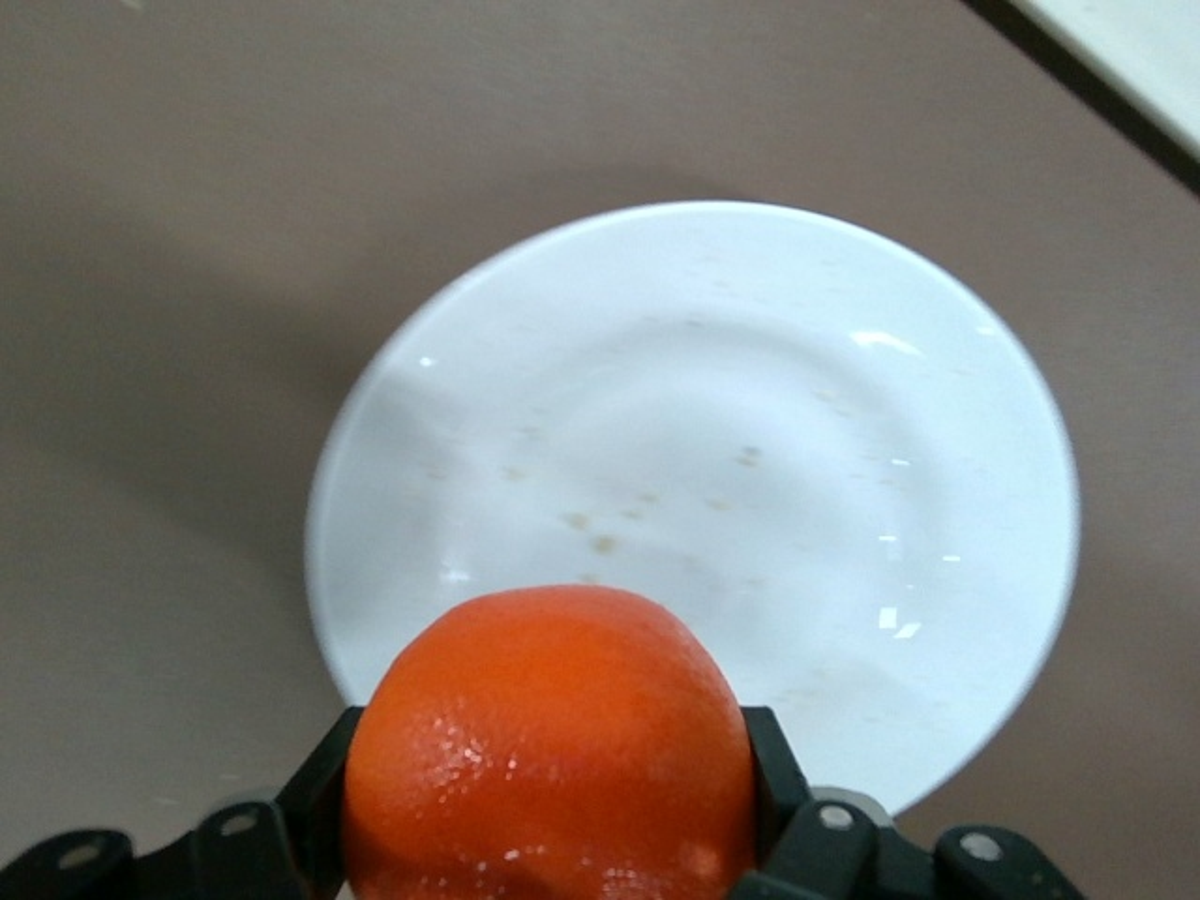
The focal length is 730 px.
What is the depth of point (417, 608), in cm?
23.9
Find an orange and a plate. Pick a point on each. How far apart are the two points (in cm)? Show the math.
Orange: pixel (552, 745), depth ≈ 11.6 cm
Plate: pixel (739, 413), depth ≈ 22.8 cm
Difference across the image ≈ 7.9 cm
Depth difference = 22.8 - 11.6 = 11.2 cm
Total distance = √(difference across the image² + depth difference²) = √(7.9² + 11.2²) = 13.7 cm
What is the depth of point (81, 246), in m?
0.211
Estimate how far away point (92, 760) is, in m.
0.277
